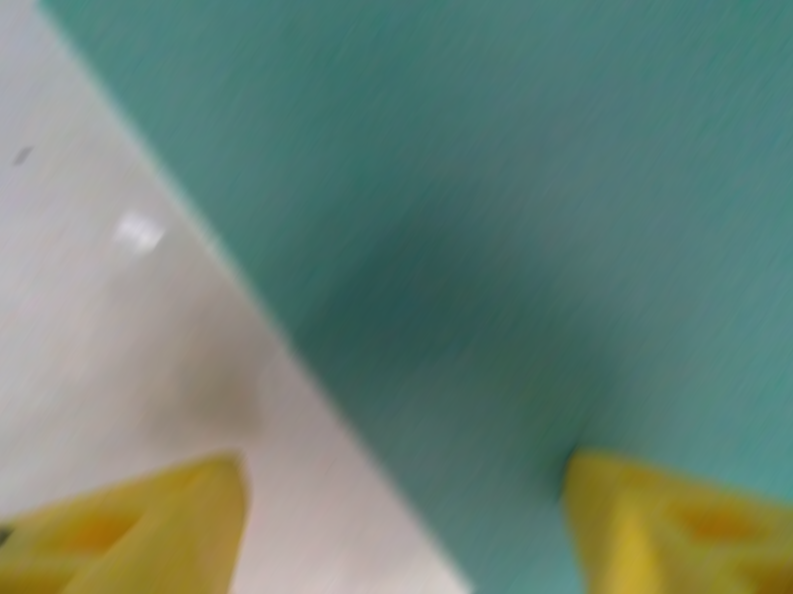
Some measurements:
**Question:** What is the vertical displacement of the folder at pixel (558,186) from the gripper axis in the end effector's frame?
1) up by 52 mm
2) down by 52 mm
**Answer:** 1)

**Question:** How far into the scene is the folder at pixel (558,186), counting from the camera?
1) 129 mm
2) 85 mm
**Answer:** 2)

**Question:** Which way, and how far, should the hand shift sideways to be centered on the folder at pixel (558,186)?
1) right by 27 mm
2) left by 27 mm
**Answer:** 1)

